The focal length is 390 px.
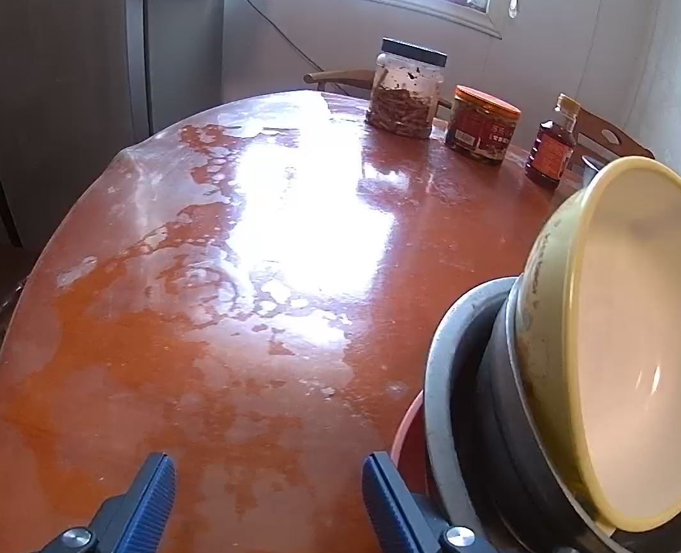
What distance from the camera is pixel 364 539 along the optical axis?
12.9 centimetres

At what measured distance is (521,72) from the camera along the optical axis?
1187 millimetres

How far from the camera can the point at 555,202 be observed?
50.2cm

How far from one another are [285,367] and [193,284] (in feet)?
0.260

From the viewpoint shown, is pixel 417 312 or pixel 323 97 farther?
pixel 323 97

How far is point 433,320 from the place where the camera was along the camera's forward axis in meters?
0.239

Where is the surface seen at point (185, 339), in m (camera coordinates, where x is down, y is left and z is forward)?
(0.031, 0.079, 0.187)

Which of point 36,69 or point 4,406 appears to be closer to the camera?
point 4,406

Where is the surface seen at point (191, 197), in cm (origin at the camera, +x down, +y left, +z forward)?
(-6.8, 11.7, 29.9)

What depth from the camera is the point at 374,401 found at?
183 millimetres

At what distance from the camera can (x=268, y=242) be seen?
266mm

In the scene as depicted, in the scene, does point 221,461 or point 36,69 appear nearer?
point 221,461

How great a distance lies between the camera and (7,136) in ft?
2.199

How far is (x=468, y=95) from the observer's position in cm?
50.0

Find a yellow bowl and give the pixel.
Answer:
(641, 333)

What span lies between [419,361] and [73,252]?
234 mm

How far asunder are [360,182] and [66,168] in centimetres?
77.3

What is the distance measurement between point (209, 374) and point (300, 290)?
0.264 ft
